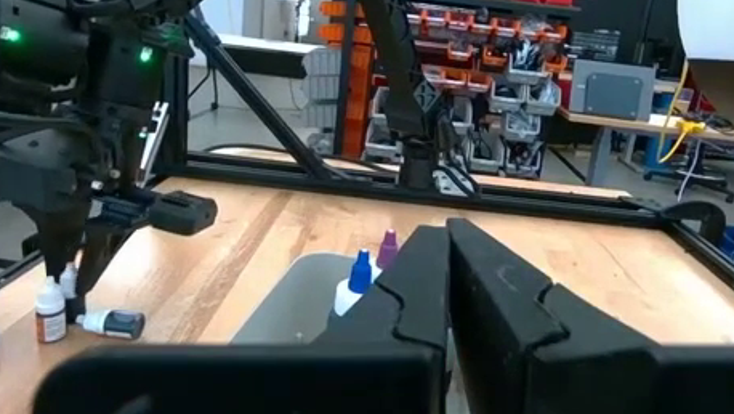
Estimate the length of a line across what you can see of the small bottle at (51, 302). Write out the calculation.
True size ≈ 4.8 cm
Edge pixels: (51, 276), (51, 342)
Size in pixels = 342 - 276 = 66 px
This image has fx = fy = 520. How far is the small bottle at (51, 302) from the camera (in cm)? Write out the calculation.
Depth = focal length · true size / size in pixels = 520 · 4.8 / 66 = 37.8 cm
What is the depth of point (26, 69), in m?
0.317
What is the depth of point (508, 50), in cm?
226.2
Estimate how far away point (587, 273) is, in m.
0.589
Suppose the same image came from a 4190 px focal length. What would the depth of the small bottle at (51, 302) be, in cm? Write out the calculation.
Depth = focal length · true size / size in pixels = 4190 · 4.8 / 66 = 304.7 cm
